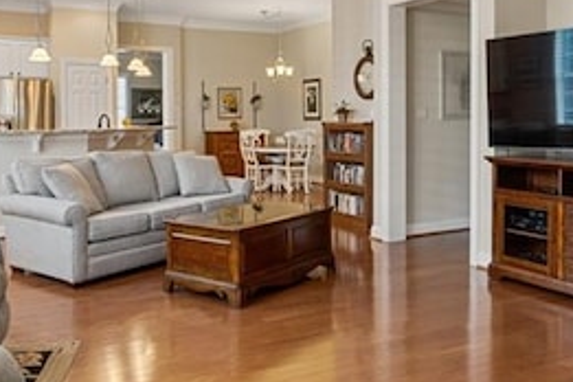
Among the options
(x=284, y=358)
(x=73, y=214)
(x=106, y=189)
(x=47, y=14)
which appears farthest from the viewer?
(x=47, y=14)

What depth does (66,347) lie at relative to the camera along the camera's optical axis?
3.41m

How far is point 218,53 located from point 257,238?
726 centimetres

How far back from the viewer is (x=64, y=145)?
681cm

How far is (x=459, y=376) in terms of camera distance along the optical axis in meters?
3.11

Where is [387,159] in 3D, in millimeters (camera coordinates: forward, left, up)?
(5859, -925, 318)

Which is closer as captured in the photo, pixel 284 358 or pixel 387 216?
pixel 284 358

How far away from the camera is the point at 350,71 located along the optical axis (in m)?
7.05

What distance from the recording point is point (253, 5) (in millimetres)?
9398

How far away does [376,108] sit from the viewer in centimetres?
603

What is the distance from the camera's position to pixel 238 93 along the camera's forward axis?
36.5ft

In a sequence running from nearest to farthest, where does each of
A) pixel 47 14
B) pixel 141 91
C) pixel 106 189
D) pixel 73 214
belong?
pixel 73 214 → pixel 106 189 → pixel 47 14 → pixel 141 91

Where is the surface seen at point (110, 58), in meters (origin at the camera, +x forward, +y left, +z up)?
(7.58, 2.19, 1.67)

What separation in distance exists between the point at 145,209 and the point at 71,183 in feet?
2.11

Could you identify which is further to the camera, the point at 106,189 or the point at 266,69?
the point at 266,69

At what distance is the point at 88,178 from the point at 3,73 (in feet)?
14.9

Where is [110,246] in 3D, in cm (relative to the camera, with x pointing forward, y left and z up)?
(473, 133, -40)

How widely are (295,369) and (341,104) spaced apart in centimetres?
441

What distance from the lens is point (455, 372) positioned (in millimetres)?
3163

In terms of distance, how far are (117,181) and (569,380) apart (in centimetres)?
381

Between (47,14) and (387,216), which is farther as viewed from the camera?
(47,14)

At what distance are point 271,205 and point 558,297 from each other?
86.1 inches

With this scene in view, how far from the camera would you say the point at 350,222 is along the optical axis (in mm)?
6879
